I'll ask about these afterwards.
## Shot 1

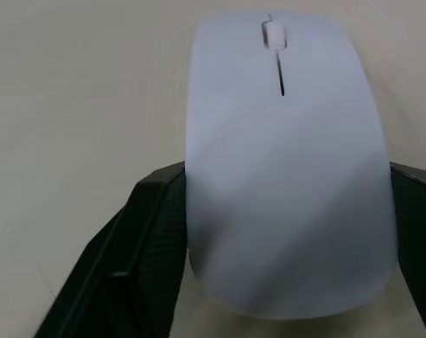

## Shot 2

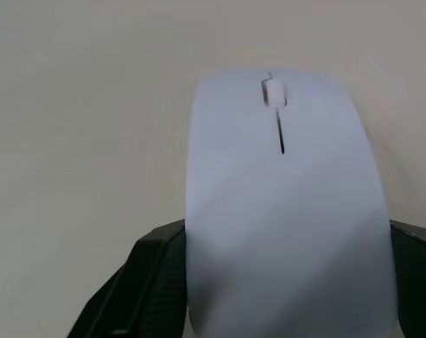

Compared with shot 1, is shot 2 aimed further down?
No
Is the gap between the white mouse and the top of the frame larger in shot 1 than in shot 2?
No
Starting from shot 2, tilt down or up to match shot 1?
Down
